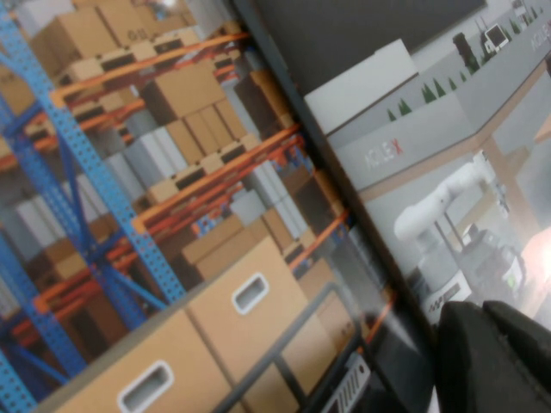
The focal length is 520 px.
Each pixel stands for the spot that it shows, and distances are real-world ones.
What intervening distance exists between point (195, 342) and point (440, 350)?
0.056 metres

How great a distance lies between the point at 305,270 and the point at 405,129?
0.048 metres

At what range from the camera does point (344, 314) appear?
106 mm

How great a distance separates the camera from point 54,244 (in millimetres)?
78

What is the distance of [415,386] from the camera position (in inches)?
4.48

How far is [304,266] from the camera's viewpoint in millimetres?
103

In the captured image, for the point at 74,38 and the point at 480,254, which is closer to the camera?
the point at 74,38

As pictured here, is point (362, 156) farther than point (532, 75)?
No

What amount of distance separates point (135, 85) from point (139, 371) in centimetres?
4.8

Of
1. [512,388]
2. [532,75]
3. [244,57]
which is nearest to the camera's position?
[512,388]

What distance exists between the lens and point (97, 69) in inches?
3.46

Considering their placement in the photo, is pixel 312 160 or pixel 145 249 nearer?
pixel 145 249

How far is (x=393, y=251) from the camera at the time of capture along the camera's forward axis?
0.384ft

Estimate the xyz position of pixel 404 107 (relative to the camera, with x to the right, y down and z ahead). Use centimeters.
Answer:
(3.3, -2.6, 12.9)

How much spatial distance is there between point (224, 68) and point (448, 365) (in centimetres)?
7.4

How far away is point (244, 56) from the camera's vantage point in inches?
4.23

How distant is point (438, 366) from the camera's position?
0.114 metres

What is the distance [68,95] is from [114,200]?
0.060 feet

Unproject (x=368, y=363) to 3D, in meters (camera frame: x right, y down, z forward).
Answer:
(0.020, 0.031, 0.107)

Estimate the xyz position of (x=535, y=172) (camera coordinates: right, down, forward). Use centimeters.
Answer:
(7.8, -1.2, 15.6)

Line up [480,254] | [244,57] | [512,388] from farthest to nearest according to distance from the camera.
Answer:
[480,254]
[244,57]
[512,388]

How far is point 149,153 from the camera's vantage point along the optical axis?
9.0 centimetres

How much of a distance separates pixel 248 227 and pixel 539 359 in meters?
0.055
